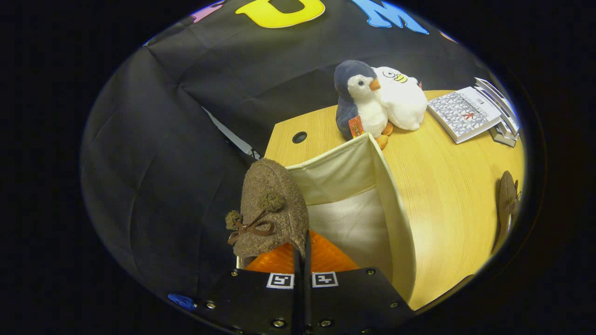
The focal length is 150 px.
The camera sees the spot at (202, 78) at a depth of 18.2 inches.
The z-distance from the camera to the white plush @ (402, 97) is 9.4 inches.
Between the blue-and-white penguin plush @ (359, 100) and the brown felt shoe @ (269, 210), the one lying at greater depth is the blue-and-white penguin plush.
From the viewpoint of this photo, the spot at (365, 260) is 8.6 inches away.
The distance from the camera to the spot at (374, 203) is 10.5 inches.
